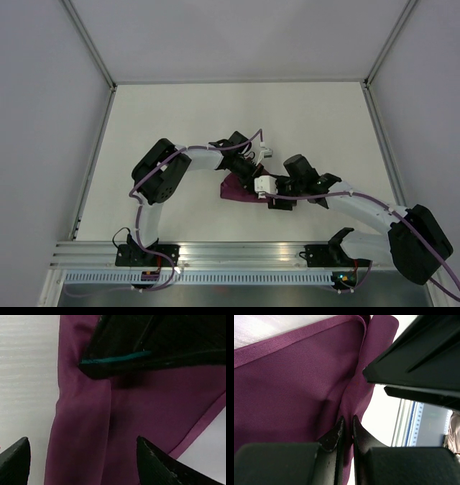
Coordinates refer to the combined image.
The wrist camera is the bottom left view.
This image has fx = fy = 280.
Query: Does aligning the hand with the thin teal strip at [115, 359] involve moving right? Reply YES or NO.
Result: YES
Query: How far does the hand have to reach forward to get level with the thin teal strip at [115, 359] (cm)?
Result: 2.7
